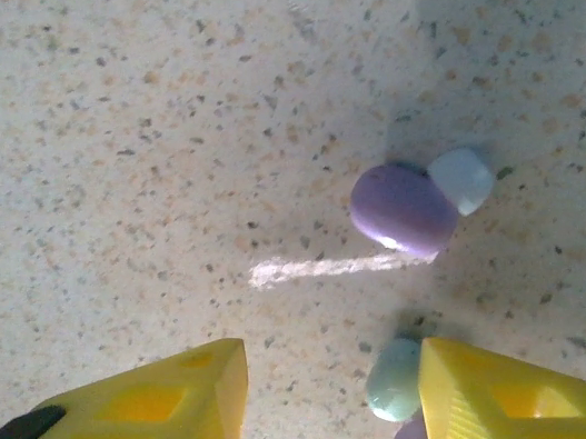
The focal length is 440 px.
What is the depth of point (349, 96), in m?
0.09
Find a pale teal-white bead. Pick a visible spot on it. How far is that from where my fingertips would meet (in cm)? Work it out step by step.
Where the fingertips would meet: at (332, 360), depth ~ 9.3 cm
Pale teal-white bead: at (393, 382), depth ~ 10.2 cm
Ahead = object depth - fingertip depth = 10.2 - 9.3 = 0.9 cm
Right of the fingertips ~ 1.4 cm
Down from the fingertips ~ 0.9 cm
Total distance = sqrt(ahead**2 + right**2 + down**2) = sqrt(0.9**2 + 1.4**2 + 0.9**2) = 1.9 cm
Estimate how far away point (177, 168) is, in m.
0.11
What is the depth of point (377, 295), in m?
0.11
